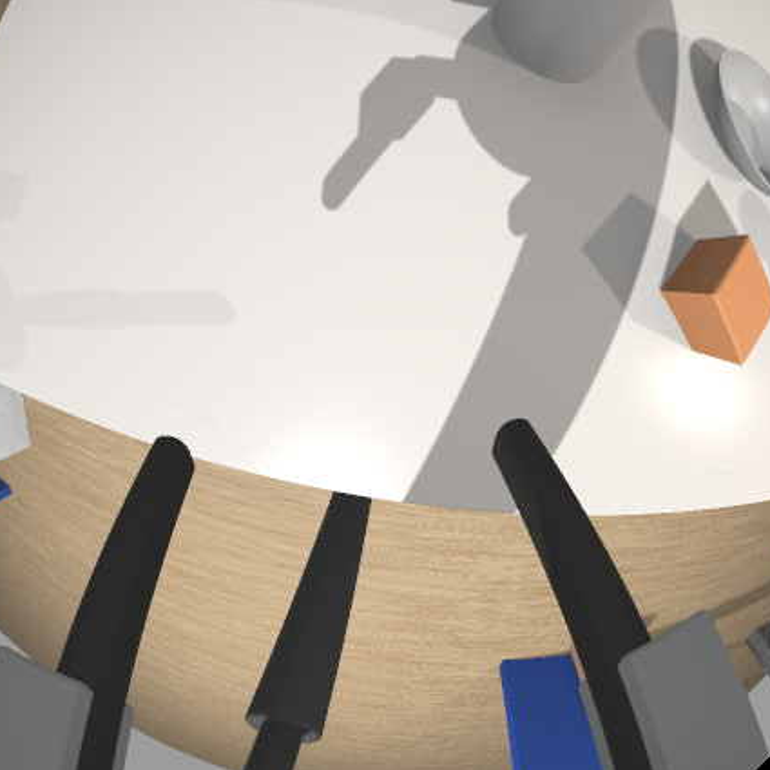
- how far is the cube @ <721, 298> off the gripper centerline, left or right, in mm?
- 177mm right or so.
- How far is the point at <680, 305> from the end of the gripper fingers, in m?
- 0.193m, roughly.
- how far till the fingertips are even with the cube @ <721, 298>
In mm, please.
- Estimated 27mm.
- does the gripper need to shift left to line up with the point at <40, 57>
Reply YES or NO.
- YES
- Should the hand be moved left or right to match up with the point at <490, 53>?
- Hmm, right.
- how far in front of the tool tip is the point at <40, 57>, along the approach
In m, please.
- Roughly 0.233m ahead of the tips.
